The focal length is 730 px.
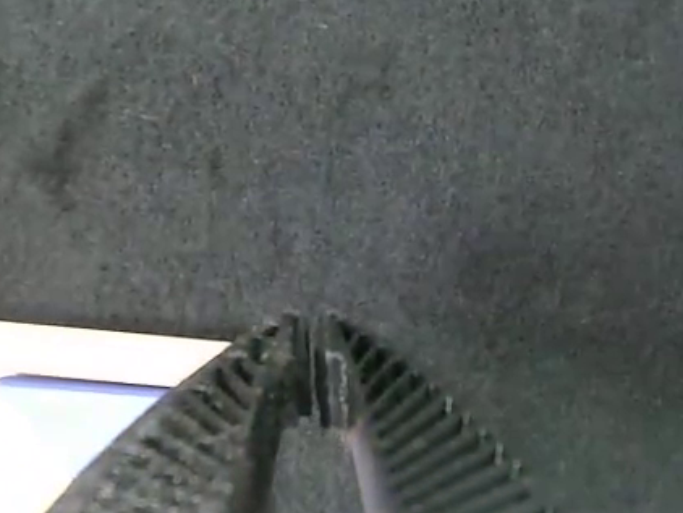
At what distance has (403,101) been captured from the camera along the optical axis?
0.543ft

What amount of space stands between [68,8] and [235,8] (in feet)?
0.13

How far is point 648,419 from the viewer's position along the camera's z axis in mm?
161

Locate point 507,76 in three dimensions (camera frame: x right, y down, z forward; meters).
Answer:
(0.037, -0.041, 0.164)

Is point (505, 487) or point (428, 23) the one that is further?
point (428, 23)

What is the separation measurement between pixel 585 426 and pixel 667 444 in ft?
0.06

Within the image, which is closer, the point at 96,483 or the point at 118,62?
the point at 96,483

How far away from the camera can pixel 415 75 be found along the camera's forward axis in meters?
0.17

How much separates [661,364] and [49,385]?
0.14 m

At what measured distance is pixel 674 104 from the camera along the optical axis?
0.528 feet

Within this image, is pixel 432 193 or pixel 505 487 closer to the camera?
pixel 505 487

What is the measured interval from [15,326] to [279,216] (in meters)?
0.07

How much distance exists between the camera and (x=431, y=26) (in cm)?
16.5

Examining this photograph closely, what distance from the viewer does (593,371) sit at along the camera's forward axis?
0.533 ft

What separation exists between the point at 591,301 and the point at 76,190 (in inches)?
4.75

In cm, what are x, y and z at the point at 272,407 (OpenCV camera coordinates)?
(-1.0, 2.3, 11.4)

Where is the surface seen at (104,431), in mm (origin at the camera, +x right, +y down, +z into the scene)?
(-53, 39, 169)

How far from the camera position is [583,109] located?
162 mm

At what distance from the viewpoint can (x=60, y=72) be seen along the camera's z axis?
0.570ft

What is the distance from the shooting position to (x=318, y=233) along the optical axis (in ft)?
0.55

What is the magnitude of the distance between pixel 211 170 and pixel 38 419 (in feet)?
0.23
